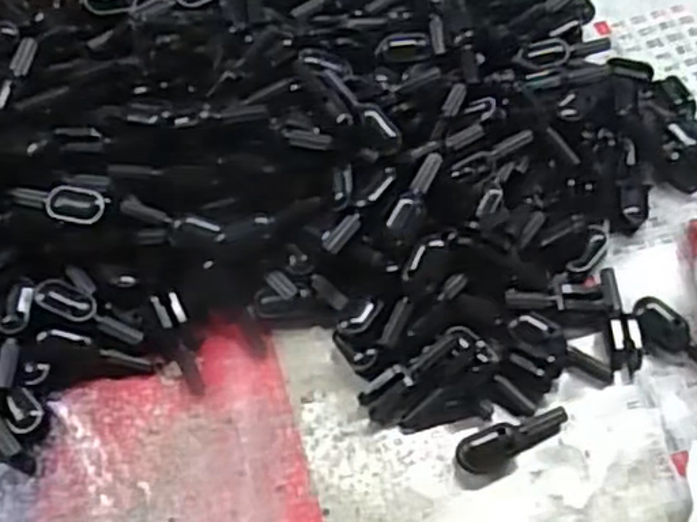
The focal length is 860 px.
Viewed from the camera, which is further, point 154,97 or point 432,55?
point 432,55

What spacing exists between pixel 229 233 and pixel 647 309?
0.165m

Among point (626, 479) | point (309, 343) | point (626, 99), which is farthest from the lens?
point (626, 99)

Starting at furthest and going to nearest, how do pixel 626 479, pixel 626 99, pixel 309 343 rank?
pixel 626 99, pixel 309 343, pixel 626 479

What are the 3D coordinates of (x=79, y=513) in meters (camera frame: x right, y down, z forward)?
(-0.095, 0.089, 0.304)

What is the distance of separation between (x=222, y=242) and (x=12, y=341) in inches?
3.38

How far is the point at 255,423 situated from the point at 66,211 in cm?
10.5

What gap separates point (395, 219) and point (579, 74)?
0.400ft

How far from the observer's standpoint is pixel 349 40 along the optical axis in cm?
35.8

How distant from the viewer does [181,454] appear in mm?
314

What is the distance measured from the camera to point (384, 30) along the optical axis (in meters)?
0.393

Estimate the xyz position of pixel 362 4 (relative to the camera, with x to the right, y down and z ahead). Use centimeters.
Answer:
(0.7, -12.1, 40.4)

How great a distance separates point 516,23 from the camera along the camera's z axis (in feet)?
1.275

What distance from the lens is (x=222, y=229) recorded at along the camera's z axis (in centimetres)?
32.9

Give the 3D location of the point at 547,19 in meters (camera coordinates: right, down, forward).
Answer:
(0.093, -0.112, 0.396)

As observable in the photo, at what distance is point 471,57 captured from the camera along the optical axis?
37.7cm

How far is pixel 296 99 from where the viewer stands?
34.5 centimetres

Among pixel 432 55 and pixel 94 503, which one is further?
pixel 432 55

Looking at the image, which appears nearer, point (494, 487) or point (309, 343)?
point (494, 487)

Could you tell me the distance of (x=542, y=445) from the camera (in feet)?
1.027

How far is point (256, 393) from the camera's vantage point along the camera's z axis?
0.327m

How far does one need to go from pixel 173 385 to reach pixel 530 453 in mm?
137

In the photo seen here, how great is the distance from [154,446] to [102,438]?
20mm
